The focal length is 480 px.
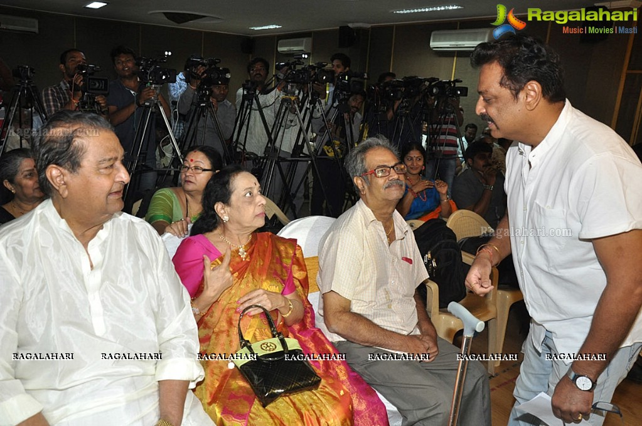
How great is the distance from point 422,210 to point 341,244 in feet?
5.72

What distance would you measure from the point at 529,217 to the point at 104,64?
8881mm

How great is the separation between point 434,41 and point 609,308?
20.5ft

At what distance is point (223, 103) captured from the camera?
460 centimetres

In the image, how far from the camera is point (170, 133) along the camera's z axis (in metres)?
3.29

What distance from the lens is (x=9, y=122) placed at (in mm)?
3471

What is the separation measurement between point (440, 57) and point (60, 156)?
6.43m

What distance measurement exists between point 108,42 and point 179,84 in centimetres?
373

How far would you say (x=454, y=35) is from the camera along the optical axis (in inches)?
252

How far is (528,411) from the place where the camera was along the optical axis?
1271mm

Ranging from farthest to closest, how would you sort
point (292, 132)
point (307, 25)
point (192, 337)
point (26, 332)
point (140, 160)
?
point (307, 25) > point (292, 132) > point (140, 160) > point (192, 337) > point (26, 332)

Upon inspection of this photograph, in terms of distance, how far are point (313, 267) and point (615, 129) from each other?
4578 millimetres

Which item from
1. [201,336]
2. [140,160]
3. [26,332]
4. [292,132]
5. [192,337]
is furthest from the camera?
[292,132]

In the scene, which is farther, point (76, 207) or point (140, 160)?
point (140, 160)

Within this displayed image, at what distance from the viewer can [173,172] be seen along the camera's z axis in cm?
356

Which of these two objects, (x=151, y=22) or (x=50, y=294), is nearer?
(x=50, y=294)

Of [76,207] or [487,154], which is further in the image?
[487,154]

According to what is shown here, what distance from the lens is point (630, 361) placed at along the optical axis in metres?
1.30

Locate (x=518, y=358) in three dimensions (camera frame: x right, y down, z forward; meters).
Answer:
(1.18, 0.87, 2.90)

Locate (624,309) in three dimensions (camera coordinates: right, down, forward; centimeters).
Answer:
(68, 22, 108)

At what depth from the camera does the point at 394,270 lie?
74.4 inches

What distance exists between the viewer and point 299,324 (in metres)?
1.82

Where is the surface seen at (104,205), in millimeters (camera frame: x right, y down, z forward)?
(-550, -20, 1229)
